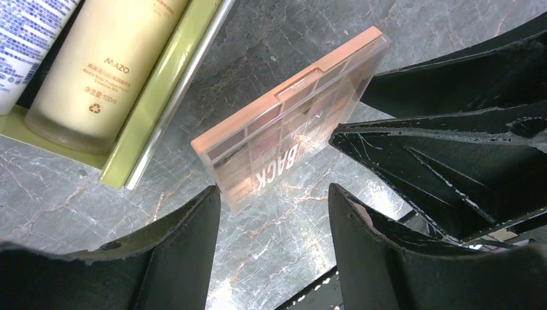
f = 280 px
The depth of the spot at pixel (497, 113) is 10.1 cm.
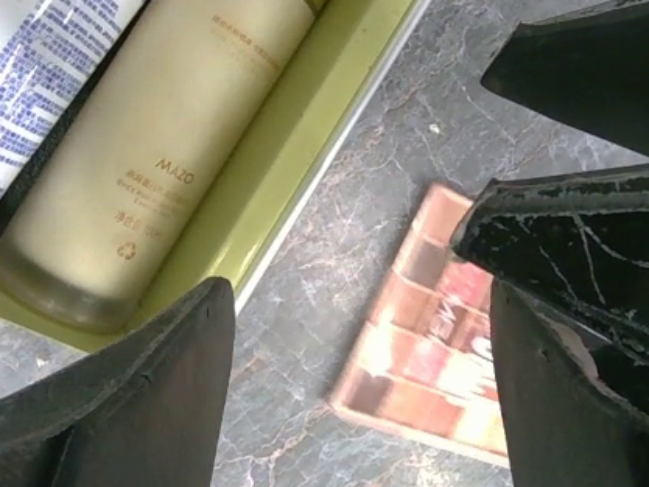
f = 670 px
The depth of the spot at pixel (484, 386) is 30.5 cm.
